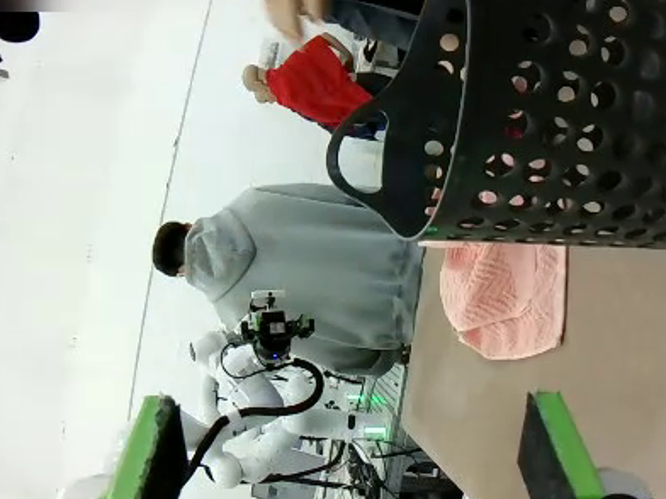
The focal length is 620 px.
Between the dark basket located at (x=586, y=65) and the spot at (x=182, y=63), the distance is 4.8 m.
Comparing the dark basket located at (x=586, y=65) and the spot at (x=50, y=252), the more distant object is the spot at (x=50, y=252).
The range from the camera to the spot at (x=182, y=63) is 4.6 m.
